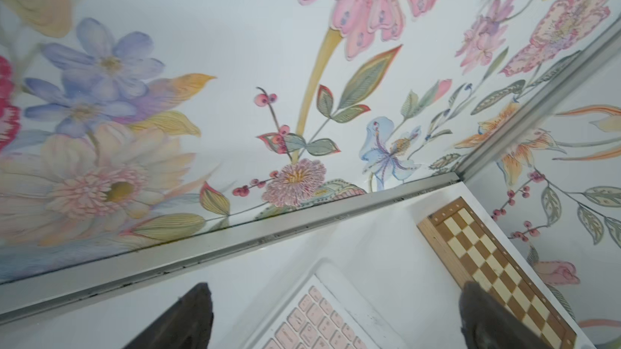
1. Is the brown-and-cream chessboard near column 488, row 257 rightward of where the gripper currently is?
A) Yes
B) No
A) Yes
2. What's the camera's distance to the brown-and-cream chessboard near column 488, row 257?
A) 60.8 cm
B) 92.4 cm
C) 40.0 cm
C) 40.0 cm
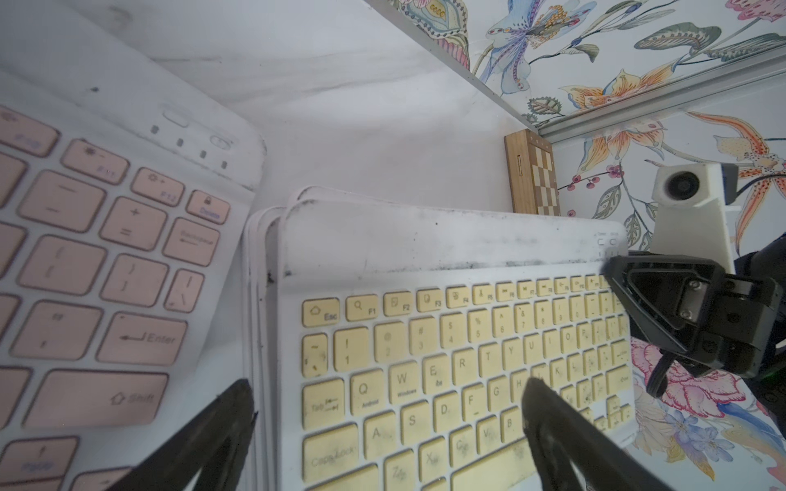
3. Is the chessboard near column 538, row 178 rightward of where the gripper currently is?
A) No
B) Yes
B) Yes
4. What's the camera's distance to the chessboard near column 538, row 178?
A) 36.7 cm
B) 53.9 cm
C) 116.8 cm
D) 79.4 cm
A) 36.7 cm
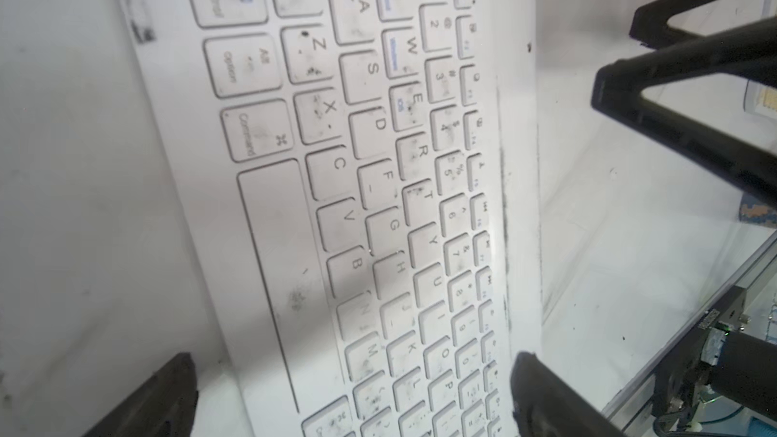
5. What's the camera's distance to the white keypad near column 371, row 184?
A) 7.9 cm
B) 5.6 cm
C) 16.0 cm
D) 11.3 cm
D) 11.3 cm
